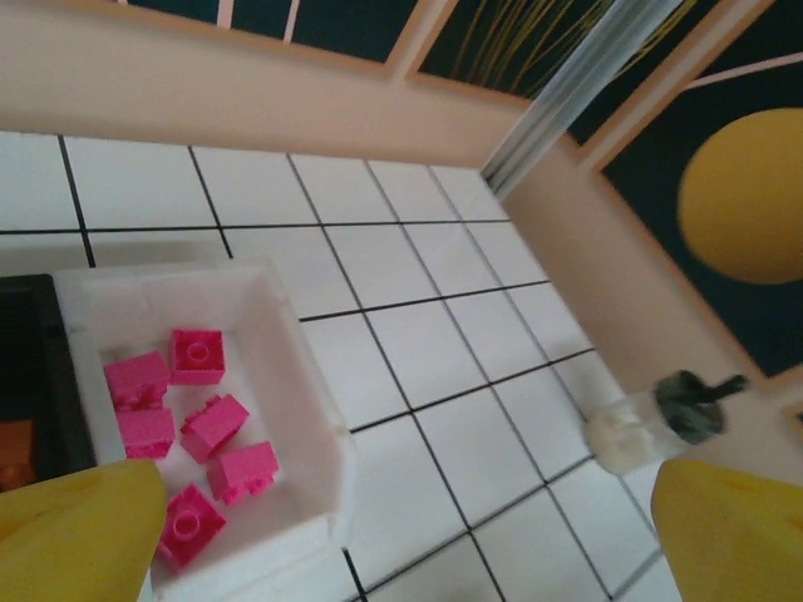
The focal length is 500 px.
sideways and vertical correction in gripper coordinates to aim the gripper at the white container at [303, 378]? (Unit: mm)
59 to the left, then 96 down
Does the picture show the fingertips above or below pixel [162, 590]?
above
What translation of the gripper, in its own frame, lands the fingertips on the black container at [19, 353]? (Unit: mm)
208 to the left, then 69 down, then 156 forward
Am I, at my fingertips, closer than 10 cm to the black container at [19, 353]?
no
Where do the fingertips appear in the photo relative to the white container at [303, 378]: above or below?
below
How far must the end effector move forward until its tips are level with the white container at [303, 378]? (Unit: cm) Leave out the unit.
17.3
